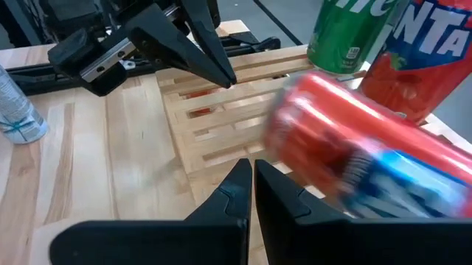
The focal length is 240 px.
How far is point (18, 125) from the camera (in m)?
0.360
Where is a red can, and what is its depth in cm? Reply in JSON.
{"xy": [325, 120], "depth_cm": 13.8}
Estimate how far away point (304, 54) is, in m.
0.301
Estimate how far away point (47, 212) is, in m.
0.321
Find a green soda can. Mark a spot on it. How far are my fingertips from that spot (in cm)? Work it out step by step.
Where the fingertips would meet: at (258, 171), depth ≈ 10.9 cm
Green soda can: at (351, 21), depth ≈ 22.3 cm
Forward = object depth - fingertip depth = 22.3 - 10.9 = 11.4 cm
Right of the fingertips ≈ 9.9 cm
Down from the fingertips ≈ -12.1 cm
Distance = √(forward² + right² + down²) = √(11.4² + 9.9² + (-12.1)²) = 19.3 cm
